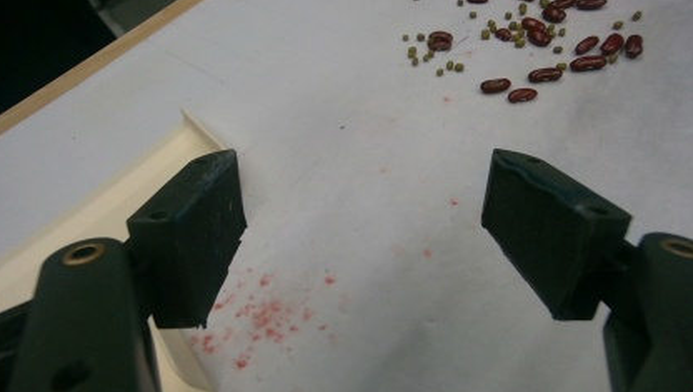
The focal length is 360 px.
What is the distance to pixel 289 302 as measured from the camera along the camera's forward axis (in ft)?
0.533

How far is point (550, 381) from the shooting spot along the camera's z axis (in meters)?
0.123

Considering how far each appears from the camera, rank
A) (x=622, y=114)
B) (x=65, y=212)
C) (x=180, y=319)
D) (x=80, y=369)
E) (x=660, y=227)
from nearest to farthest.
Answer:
(x=80, y=369)
(x=180, y=319)
(x=660, y=227)
(x=622, y=114)
(x=65, y=212)

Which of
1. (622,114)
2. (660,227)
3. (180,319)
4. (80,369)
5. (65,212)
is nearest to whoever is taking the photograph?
(80,369)

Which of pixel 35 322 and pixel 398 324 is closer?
pixel 35 322

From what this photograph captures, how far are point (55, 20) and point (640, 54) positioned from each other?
68.64 inches

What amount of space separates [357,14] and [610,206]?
0.264 metres

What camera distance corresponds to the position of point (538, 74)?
0.199 meters

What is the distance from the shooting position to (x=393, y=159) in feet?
0.641

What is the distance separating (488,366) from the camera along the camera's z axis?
0.427 ft

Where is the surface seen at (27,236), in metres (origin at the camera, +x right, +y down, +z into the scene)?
(-0.206, 0.026, 0.231)

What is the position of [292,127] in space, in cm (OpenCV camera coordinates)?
(-3.4, -4.3, 23.0)

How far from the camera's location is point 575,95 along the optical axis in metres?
0.190

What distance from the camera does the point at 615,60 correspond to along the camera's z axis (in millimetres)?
197

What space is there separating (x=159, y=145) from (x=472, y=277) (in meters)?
0.217

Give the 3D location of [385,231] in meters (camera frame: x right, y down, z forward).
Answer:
(0.019, 0.017, 0.172)

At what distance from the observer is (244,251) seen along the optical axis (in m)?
0.184

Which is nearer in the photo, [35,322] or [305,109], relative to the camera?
[35,322]

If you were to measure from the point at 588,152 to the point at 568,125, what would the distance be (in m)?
0.019

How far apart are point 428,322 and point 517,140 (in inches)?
4.04

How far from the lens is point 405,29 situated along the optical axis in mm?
262

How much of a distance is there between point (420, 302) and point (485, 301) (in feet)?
0.083

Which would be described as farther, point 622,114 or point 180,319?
point 622,114
